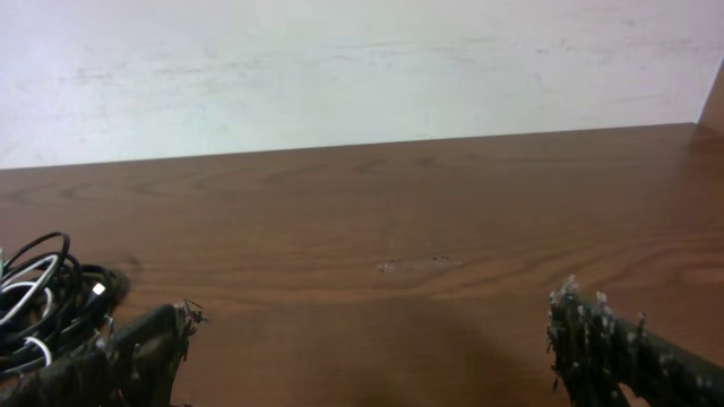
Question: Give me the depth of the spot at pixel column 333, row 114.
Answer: I'd estimate 59.4 cm.

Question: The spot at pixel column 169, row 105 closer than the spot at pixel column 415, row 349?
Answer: No.

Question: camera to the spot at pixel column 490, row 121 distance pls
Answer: It's roughly 60.1 cm from the lens.

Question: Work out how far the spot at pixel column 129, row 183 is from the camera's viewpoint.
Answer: The camera is 53.2 cm from the spot at pixel column 129, row 183.

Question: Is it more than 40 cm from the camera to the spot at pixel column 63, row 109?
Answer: Yes.

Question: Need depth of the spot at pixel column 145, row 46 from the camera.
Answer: I'd estimate 53.9 cm.

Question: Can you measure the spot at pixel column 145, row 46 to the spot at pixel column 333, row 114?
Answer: About 29.4 cm.

